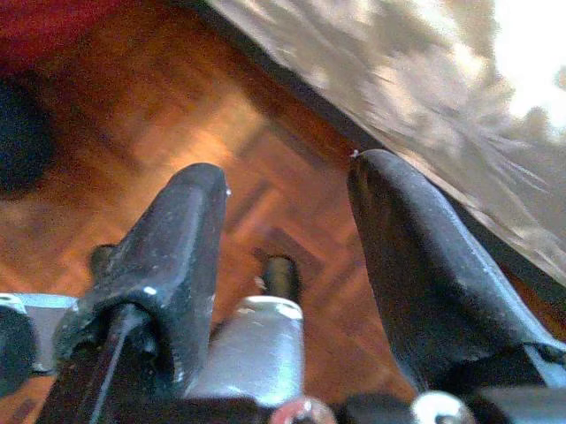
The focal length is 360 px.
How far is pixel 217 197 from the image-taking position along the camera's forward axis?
84 millimetres

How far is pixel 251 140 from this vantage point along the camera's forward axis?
0.668m

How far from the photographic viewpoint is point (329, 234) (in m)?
0.674

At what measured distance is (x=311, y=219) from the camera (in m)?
0.674

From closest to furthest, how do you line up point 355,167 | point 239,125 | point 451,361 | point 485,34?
point 451,361 < point 355,167 < point 485,34 < point 239,125

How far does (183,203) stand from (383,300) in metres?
0.048

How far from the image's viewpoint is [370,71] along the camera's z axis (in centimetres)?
35.9

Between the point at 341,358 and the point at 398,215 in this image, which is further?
the point at 341,358

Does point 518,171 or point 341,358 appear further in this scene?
point 341,358

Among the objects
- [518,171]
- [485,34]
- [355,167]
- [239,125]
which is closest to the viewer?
[355,167]

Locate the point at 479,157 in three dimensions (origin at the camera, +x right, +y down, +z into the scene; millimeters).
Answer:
(206, -53, 354)

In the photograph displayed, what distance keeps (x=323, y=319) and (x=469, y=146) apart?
0.442 meters

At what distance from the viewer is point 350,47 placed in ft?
1.133

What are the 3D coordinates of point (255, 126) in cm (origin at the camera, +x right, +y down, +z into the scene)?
(-4.2, -15.7, 66.7)

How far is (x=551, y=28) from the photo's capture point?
0.251 meters

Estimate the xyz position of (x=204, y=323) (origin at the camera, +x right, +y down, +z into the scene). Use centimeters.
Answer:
(-1.5, 2.3, 7.1)

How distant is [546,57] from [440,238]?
0.940 ft

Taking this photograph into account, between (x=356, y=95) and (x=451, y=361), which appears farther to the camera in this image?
(x=356, y=95)

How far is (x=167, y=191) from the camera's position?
7.2 centimetres

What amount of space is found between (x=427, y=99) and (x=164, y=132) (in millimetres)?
509

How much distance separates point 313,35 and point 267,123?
298 millimetres

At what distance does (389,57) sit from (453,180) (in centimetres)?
19.3

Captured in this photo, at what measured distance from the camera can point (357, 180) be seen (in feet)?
0.315
